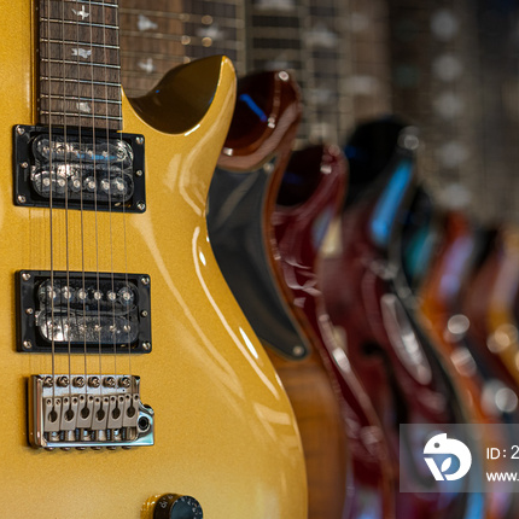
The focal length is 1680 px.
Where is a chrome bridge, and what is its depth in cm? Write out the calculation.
Pixel: (87, 412)
Edge pixels: (28, 408), (152, 417)
Apparent span = sqrt((152 - 28)^2 + (417 - 408)^2) = 124 px
True span: about 8.2 cm
Distance from the camera = focal length * true span / apparent span = 1680 * 8.2 / 124 = 111.1 cm
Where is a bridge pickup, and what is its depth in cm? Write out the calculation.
Pixel: (83, 312)
Edge pixels: (17, 309), (149, 315)
Apparent span = sqrt((149 - 17)^2 + (315 - 309)^2) = 132 px
True span: about 8.9 cm
Distance from the camera = focal length * true span / apparent span = 1680 * 8.9 / 132 = 113.3 cm
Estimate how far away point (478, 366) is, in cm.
161.0
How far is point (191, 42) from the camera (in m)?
1.46
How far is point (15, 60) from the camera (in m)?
1.14
